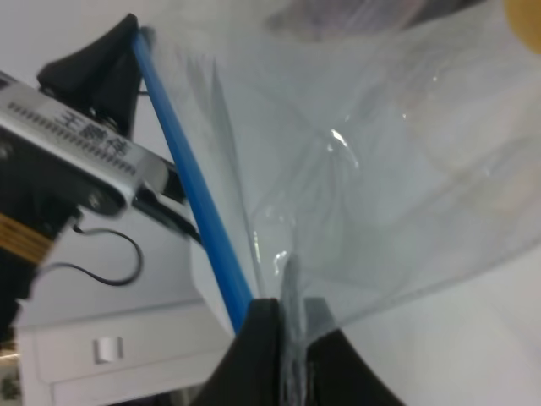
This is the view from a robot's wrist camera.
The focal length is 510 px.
**Question:** Let me know the depth of the spot at pixel (460, 326). [cm]
**Answer:** About 28.4 centimeters.

**Question:** In three-dimensional space, how far apart are the spot at pixel (460, 326) and the spot at pixel (2, 38), in cm?
**Answer:** About 56.6 centimeters.

**Question:** Estimate the distance between the camera and the spot at pixel (2, 38). [cm]
**Answer:** About 58.5 centimeters.

**Question:** From this vantage point, how far off is the spot at pixel (402, 226), in cm?
**Answer:** About 31.8 centimeters.

**Question:** How far away from the viewer does the spot at pixel (102, 236) sit, in cm?
**Answer:** About 87.5 centimeters.

